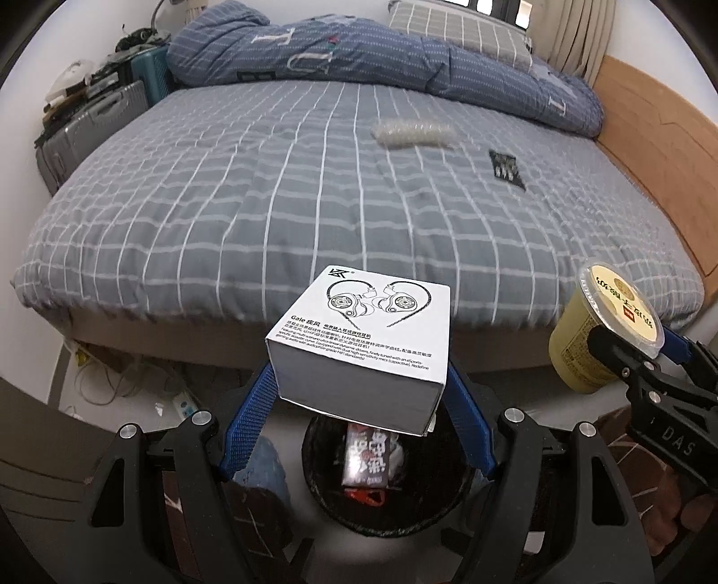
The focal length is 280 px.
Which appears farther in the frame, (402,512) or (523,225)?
(402,512)

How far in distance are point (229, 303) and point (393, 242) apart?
0.572 feet

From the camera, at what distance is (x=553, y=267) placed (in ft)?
0.909

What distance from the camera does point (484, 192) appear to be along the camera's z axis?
1.126 ft

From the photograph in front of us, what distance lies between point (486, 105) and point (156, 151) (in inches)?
40.48

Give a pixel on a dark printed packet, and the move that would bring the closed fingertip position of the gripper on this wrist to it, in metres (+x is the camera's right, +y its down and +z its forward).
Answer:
(367,455), offset (0.023, 0.290, 0.363)

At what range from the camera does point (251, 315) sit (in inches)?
10.43

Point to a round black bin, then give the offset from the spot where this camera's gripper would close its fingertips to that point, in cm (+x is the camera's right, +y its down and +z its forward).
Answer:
(437, 487), offset (14.6, 30.8, 26.1)

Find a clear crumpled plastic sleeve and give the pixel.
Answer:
(412,133)

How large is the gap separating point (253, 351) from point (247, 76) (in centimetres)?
96.0

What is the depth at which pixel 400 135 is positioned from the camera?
378mm

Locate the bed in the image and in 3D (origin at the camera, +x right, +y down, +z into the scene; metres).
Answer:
(224, 215), at (-0.144, -0.086, 0.269)

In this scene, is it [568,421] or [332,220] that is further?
[568,421]

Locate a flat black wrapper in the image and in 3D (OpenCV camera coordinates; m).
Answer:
(506, 169), at (0.269, -0.225, 0.404)

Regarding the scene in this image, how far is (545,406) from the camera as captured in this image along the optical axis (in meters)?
0.675

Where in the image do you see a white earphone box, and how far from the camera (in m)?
[359,347], 0.102 m

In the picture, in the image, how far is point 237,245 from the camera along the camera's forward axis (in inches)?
9.90

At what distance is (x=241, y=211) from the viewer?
26.8 centimetres

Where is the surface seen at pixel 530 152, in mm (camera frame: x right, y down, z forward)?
(432, -354, 519)

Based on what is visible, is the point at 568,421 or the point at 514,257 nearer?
the point at 514,257

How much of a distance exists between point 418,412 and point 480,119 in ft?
2.868

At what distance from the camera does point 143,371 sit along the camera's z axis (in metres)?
0.637

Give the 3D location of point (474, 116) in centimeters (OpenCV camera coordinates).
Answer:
(36.5, -55.1, 66.7)
